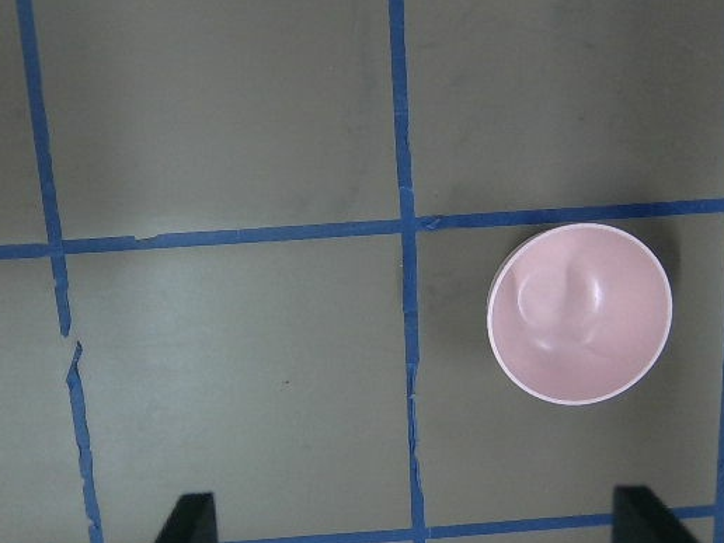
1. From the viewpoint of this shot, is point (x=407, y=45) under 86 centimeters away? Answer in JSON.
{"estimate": true}
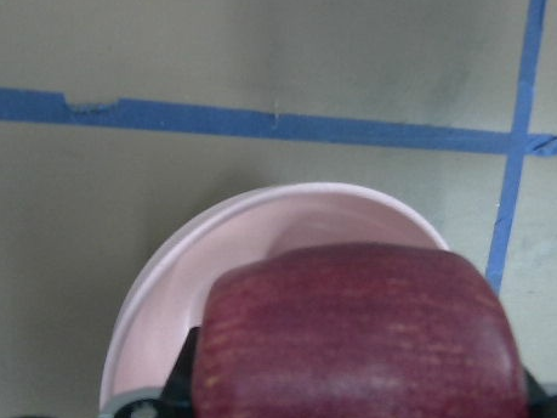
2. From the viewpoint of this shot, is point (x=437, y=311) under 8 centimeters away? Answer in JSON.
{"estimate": false}
